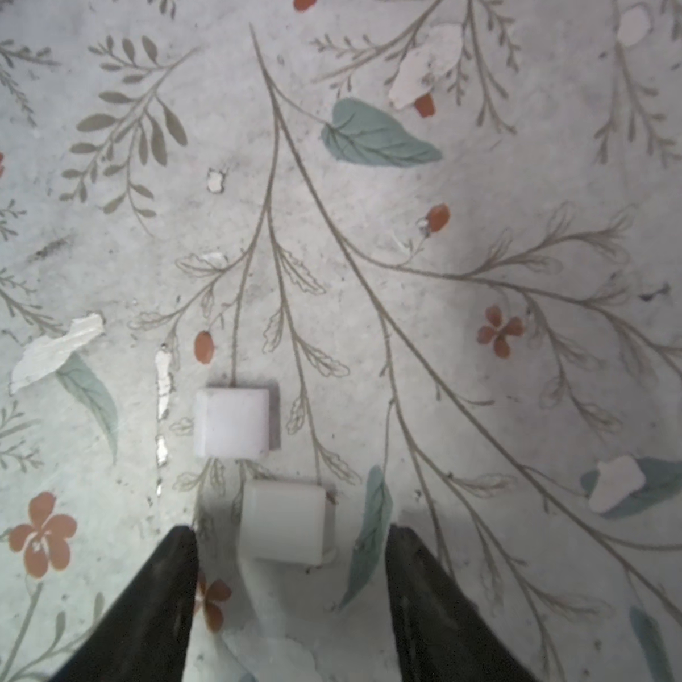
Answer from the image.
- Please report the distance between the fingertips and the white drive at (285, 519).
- 0.3 inches
